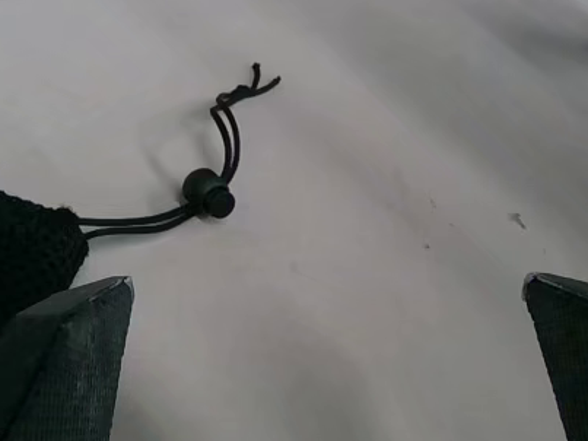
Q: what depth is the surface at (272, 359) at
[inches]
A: It's about 6.2 in away.
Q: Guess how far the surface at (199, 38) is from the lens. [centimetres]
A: Somewhere near 25.8 cm.
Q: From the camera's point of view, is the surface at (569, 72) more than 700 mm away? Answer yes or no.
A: no
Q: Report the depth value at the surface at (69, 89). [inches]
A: Somewhere near 8.2 in.
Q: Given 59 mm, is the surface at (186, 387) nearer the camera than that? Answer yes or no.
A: no
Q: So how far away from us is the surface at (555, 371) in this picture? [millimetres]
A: The camera is 93 mm from the surface at (555, 371).
